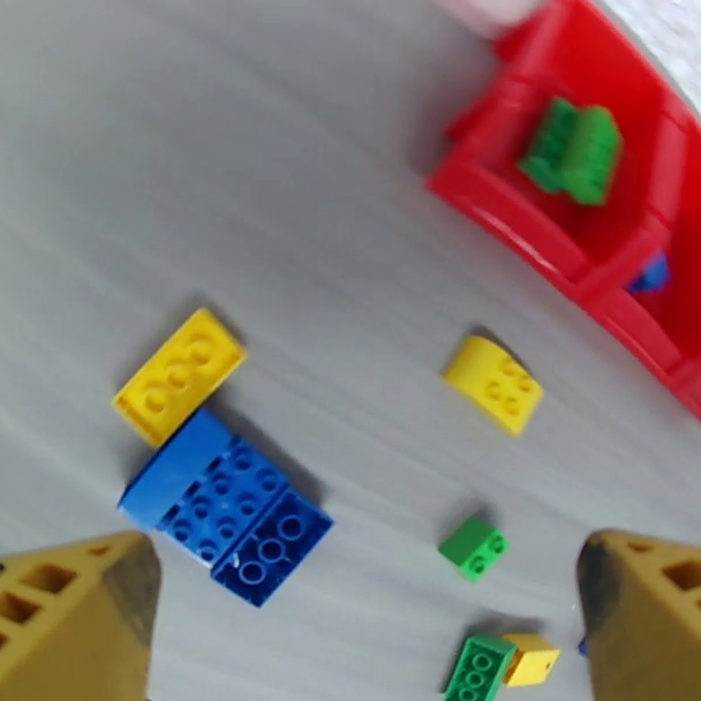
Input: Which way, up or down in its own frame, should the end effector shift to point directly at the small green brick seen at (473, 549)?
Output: It's down in the gripper's frame.
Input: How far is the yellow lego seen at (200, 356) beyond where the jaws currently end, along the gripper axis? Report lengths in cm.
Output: Something like 13.5cm.
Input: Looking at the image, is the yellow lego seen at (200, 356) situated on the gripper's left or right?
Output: Left, I think.
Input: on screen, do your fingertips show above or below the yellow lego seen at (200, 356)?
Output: In the camera image, the fingertips are below the yellow lego seen at (200, 356).
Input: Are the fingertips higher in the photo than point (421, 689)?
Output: Yes.
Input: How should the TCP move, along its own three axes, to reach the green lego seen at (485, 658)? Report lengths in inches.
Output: The fingertips will meet the green lego seen at (485, 658) after a gripper-frame move of 3.4in to the right, 9.2in down and 2.9in forward.
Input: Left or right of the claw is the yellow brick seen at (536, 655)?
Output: My answer: right.
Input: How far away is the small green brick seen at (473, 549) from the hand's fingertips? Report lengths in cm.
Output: Approximately 19.0cm.
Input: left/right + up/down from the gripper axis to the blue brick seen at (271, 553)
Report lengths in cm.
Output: Move the gripper 4.5cm to the left and 11.5cm down.
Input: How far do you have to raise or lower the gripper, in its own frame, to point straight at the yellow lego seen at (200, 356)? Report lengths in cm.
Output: You'd move 2.6cm down.
